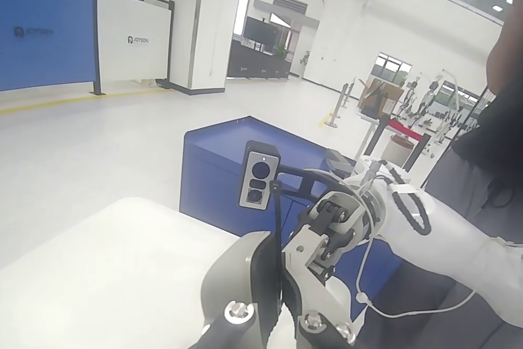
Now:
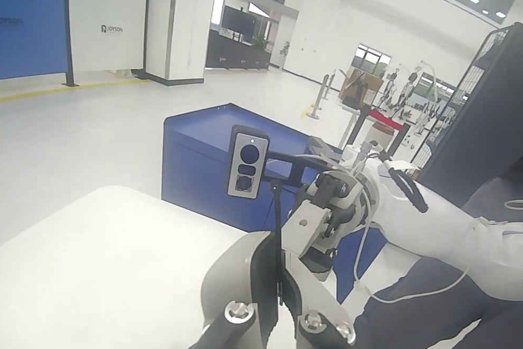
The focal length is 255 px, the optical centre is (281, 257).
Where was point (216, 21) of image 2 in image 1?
[238, 32]
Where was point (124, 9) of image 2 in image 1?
[150, 21]
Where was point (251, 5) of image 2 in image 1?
[273, 16]
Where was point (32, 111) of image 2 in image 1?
[61, 118]
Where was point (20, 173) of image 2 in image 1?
[47, 178]
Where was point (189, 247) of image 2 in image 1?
[202, 259]
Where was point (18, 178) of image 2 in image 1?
[46, 182]
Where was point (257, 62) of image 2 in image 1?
[277, 72]
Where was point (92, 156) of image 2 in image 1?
[116, 163]
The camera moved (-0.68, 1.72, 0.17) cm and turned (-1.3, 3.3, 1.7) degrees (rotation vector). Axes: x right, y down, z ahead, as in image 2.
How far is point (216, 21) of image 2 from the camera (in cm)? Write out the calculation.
Same point in image 1: (238, 32)
Lens distortion: too large to triangulate
Depth ≈ 470.9 cm
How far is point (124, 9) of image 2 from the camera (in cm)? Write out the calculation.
Same point in image 1: (150, 21)
Lens distortion: too large to triangulate
Depth ≈ 293.6 cm
